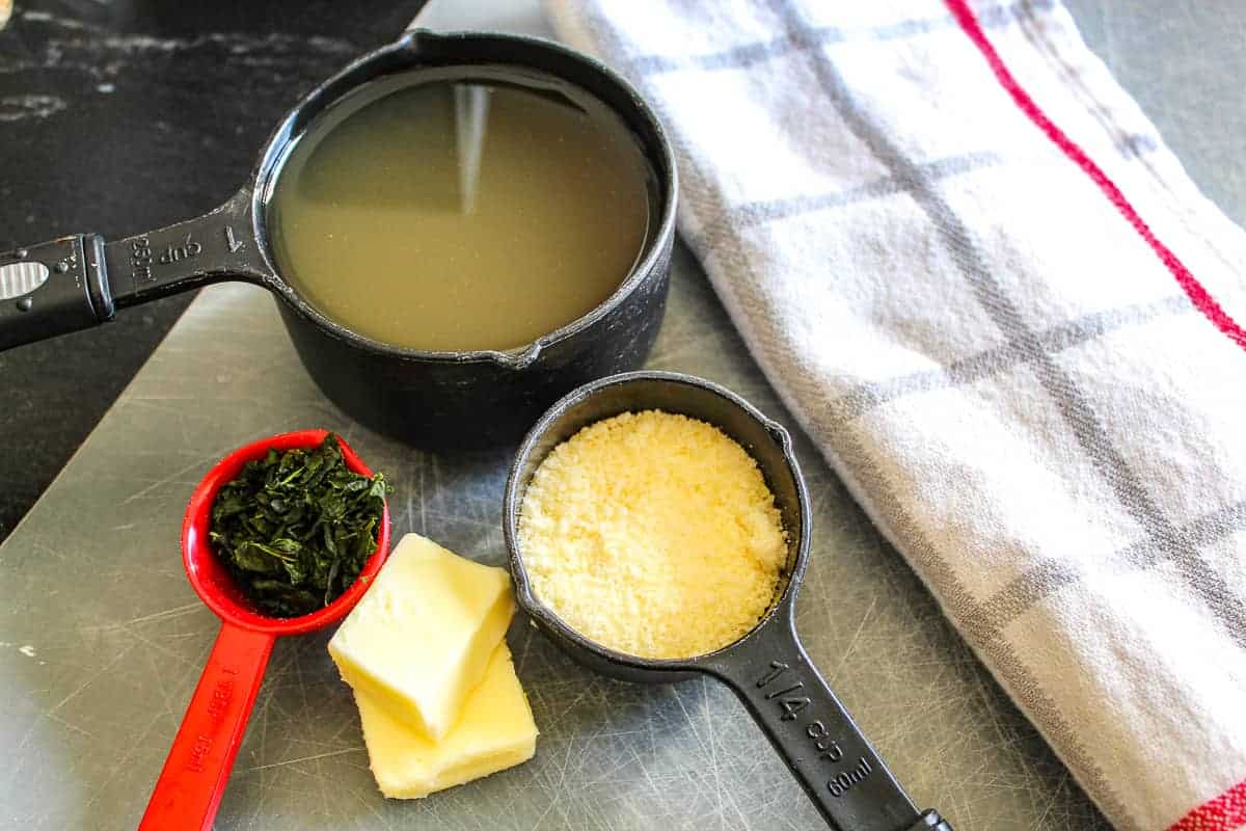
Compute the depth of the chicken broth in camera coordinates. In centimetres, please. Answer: 36.9 cm.
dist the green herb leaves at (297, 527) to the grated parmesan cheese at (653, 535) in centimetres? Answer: 7.4 cm.
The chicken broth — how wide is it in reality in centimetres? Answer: 8.5 cm.
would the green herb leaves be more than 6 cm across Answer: No.
